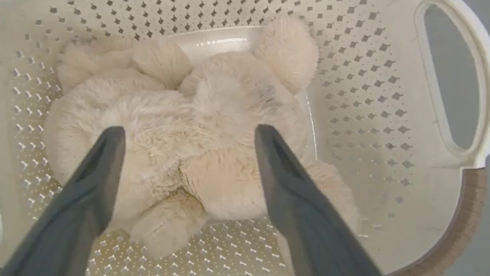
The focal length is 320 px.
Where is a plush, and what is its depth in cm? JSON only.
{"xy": [190, 109], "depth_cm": 19.2}
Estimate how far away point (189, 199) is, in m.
0.250
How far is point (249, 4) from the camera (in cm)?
29.1
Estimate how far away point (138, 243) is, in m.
0.242
